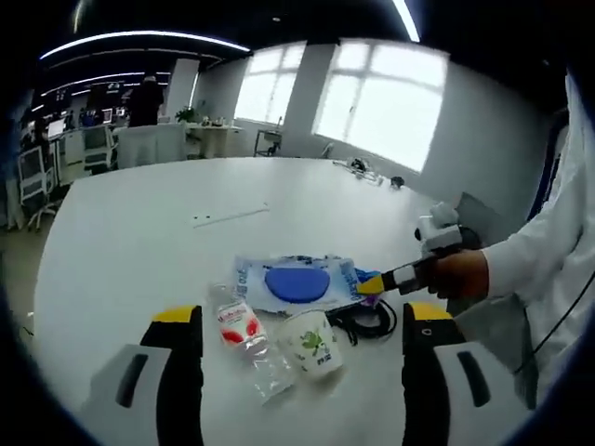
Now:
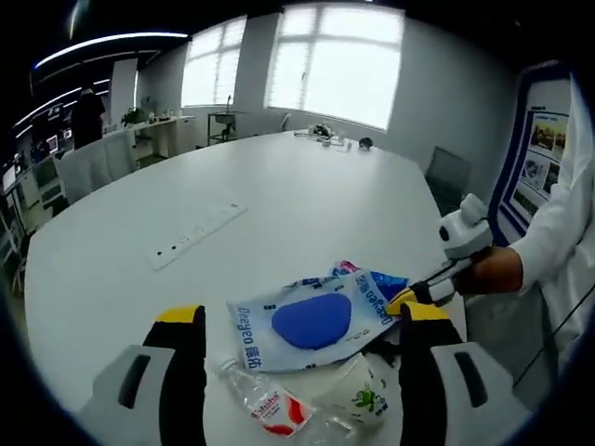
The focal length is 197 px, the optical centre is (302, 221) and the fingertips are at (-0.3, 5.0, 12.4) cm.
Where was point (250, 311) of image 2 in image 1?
[252, 266]
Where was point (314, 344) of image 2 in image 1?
[291, 298]
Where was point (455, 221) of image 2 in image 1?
[426, 223]
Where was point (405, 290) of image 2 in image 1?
[376, 275]
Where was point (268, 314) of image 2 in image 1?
[264, 270]
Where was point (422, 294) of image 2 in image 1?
[388, 278]
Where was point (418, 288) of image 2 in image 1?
[387, 274]
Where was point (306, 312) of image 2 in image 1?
[292, 276]
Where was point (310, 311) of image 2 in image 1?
[296, 276]
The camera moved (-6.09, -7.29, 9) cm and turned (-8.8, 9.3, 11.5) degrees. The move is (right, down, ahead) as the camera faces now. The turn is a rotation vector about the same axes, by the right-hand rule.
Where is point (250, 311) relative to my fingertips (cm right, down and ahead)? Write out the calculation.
In image 1: (252, 266)
Lens distortion: too large to triangulate
Depth by eye: about 23.7 cm
Right of the camera: about -7.1 cm
Down from the camera: about 12.2 cm
From the fingertips = (right, down, depth) - fingertips = (-7.1, 12.2, 23.7) - (-0.3, 5.0, 12.4) = (-6.8, 7.2, 11.3) cm
Between the fingers? no
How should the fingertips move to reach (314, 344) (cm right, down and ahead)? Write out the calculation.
In image 1: (291, 298)
Lens distortion: too large to triangulate
Depth by eye: about 20.7 cm
Right of the camera: about 1.5 cm
Down from the camera: about 15.2 cm
From the fingertips = (right, down, depth) - fingertips = (1.5, 15.2, 20.7) - (-0.3, 5.0, 12.4) = (1.8, 10.2, 8.3) cm
Between the fingers? no
